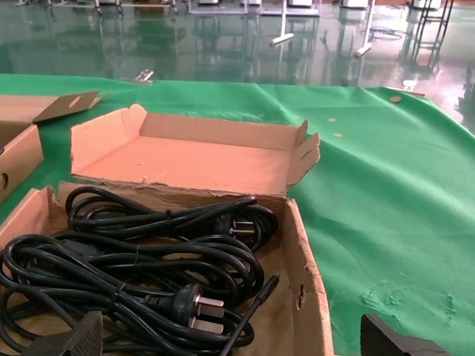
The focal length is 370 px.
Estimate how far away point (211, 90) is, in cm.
69.7
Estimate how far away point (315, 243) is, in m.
0.35
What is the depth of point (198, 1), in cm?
494.1
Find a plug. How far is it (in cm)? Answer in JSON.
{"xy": [185, 305], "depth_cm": 24.8}
